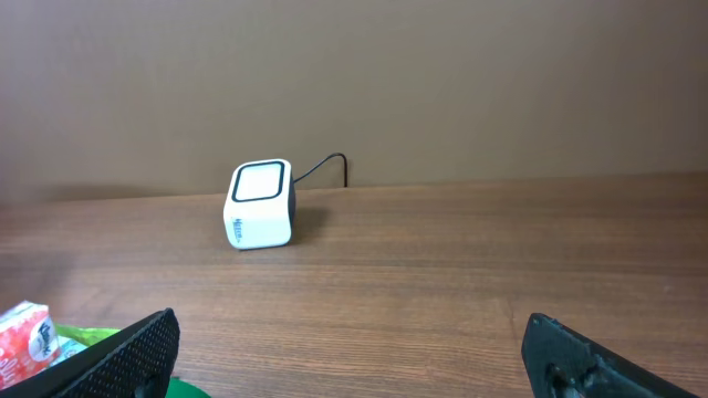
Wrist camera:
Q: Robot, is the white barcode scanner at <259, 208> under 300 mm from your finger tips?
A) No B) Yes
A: A
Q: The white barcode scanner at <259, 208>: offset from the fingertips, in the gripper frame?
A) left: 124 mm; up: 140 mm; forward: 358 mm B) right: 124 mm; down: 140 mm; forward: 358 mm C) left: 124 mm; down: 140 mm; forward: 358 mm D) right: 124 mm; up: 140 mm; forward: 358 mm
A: C
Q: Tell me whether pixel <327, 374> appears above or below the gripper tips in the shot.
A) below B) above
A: A
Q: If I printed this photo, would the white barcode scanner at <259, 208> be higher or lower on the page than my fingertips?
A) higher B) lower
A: A
